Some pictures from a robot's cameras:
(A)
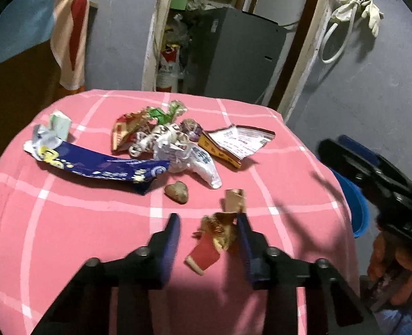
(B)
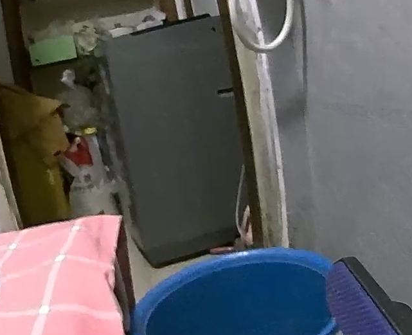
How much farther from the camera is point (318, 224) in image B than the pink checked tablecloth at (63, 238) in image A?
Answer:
1009 mm
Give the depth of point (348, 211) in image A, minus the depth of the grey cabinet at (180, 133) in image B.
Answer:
-1172 mm
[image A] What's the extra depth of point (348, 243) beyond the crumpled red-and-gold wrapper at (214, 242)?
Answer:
31 mm
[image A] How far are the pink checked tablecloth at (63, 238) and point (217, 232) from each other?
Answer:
113 mm
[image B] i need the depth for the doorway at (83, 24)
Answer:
2024 mm
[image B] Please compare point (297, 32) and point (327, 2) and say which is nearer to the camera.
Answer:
point (327, 2)
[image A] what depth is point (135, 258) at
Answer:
69 mm
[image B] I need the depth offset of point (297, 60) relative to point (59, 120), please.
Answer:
-776 mm
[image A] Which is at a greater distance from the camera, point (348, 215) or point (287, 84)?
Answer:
point (287, 84)
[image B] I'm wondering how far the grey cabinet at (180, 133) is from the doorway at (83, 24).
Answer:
1121 mm
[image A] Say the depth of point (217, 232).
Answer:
112 mm
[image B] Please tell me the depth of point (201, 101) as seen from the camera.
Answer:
1355 mm
